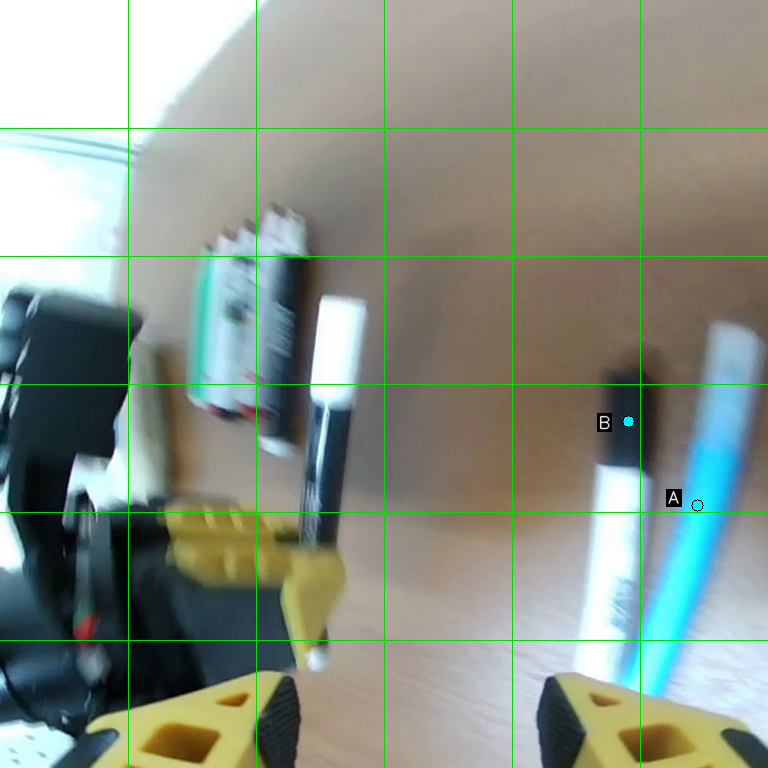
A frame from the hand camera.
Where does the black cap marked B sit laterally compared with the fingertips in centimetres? 5.9 cm to the right
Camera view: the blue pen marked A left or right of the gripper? right
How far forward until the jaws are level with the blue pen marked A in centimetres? around 5.7 cm
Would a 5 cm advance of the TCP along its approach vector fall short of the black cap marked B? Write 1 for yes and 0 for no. 1
